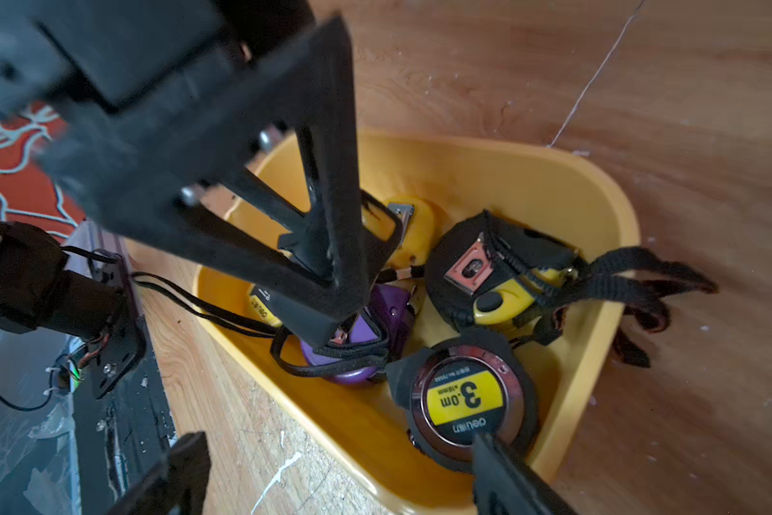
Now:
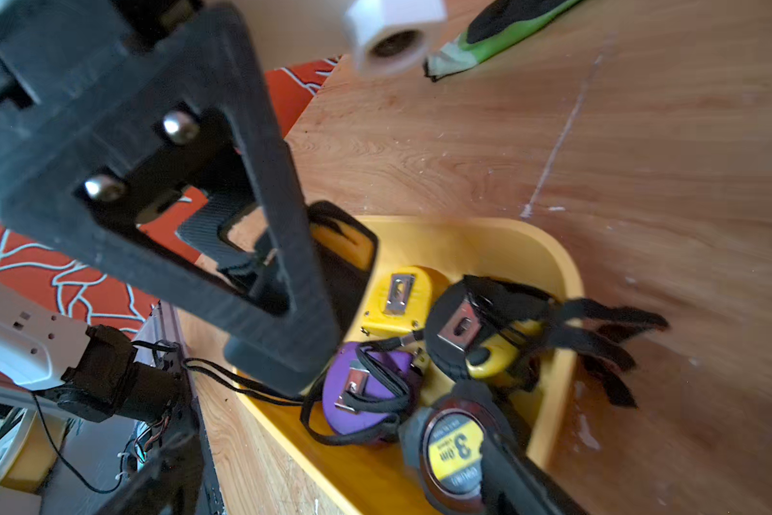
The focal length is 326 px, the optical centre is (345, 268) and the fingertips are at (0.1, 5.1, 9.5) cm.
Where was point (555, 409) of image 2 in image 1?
[596, 367]
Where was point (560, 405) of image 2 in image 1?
[601, 362]
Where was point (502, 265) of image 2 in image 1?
[522, 205]
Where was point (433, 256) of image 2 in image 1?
[437, 188]
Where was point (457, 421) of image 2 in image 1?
[467, 368]
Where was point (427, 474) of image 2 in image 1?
[421, 417]
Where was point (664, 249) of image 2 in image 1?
[690, 211]
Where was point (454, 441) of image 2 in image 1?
[461, 388]
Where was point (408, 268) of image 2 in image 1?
[407, 198]
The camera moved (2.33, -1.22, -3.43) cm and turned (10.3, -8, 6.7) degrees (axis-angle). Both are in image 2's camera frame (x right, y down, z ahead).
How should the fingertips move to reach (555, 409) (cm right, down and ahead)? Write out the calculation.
Match in image 1: (596, 367)
Lens distortion: small
With the camera's turn undone = (596, 367) rotated by (-10.3, 8, -6.7) degrees = (718, 414)
Parallax in x = 718 - 555 = 163 px
Pixels from centre = 718 - 345 = 373 px
Depth = (focal length × move right - pixels from centre × move ahead) / parallax = (326 × 2.33 - 373 × (-3.43)) / 163 = (759.58 - (-1279.39)) / 163 = 2038.97 / 163 = 12.5 cm
Right of the camera ≈ 8.1 cm
Down from the camera ≈ 5.1 cm
Offset = (right, down, depth) - fingertips = (8.1, 5.1, 12.5) - (0.1, 5.1, 9.5) = (8.0, 0.0, 3.0) cm
Between the fingers? no
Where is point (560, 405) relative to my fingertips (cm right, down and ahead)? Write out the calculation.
Match in image 1: (601, 362)
Lens distortion: small
With the camera's turn undone = (601, 362) rotated by (-10.3, 8, -6.7) degrees = (723, 407)
Parallax in x = 723 - 560 = 163 px
Pixels from centre = 723 - 345 = 378 px
Depth = (focal length × move right - pixels from centre × move ahead) / parallax = (326 × 2.33 - 378 × (-3.43)) / 163 = (759.58 - (-1296.54)) / 163 = 2056.12 / 163 = 12.6 cm
Right of the camera ≈ 8.3 cm
Down from the camera ≈ 5.0 cm
Offset = (right, down, depth) - fingertips = (8.3, 5.0, 12.6) - (0.1, 5.1, 9.5) = (8.2, -0.1, 3.1) cm
Between the fingers? no
